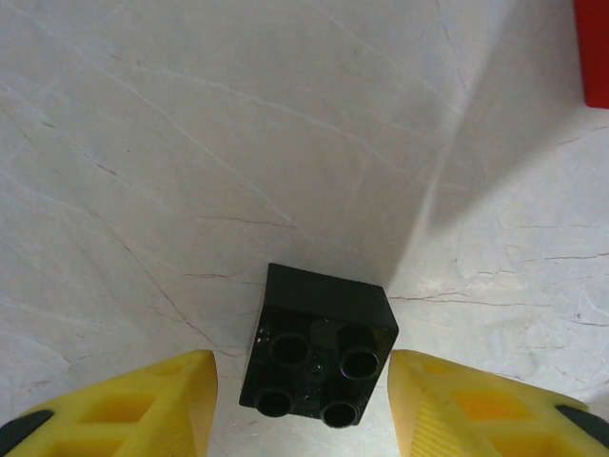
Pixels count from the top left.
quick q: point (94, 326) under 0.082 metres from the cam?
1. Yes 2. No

2. No

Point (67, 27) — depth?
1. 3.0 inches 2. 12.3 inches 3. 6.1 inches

1. 3.0 inches

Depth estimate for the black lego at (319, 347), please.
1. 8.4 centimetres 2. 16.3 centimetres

1. 8.4 centimetres

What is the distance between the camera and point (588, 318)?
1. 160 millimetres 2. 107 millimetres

2. 107 millimetres

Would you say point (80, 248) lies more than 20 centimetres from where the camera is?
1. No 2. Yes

1. No

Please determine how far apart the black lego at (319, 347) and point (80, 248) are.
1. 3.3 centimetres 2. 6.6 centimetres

2. 6.6 centimetres

